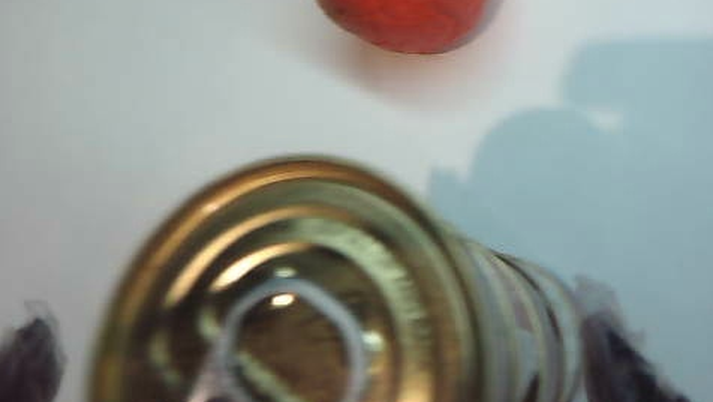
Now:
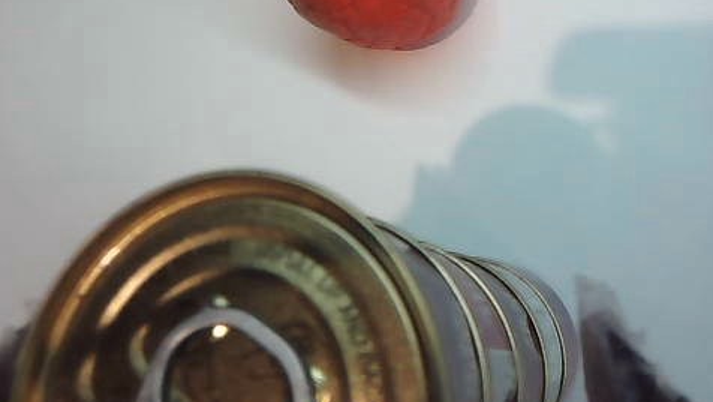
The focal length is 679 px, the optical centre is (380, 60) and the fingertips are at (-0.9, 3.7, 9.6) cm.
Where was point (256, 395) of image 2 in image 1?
[316, 356]
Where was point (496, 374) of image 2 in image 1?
[522, 351]
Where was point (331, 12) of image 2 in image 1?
[361, 17]
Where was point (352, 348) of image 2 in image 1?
[404, 315]
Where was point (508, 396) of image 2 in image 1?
[531, 374]
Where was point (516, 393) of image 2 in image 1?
[538, 372]
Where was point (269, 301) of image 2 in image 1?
[329, 273]
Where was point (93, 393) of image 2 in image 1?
[168, 354]
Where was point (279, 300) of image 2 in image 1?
[338, 272]
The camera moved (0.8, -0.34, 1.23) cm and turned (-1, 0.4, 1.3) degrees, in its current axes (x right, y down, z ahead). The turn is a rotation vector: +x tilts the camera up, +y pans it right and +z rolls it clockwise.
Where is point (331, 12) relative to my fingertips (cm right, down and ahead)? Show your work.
In image 1: (361, 17)
Lens distortion: small
Without the rotation = (361, 17) rotated by (1, -0.4, -1.3) degrees = (355, 6)
Shift in x = 355 - 331 = 24 px
Pixels from centre = 355 - 380 = -25 px
Depth = (focal length * move right - pixels from centre * move ahead) / shift = (679 * 0.8 - (-25) * 1.23) / 24 = (543.2 - (-30.75)) / 24 = 573.95 / 24 = 23.9 cm
Right of the camera = (x - centre x) * depth / focal length = (331 - 380) * 23.9 / 679 = -1.7 cm
Down from the camera = (y - centre y) * depth / focal length = (12 - 60) * 23.9 / 679 = -1.7 cm
From the fingertips = (right, down, depth) - fingertips = (-1.7, -1.7, 23.9) - (-0.9, 3.7, 9.6) = (-0.8, -5.4, 14.3) cm
Between the fingers? no
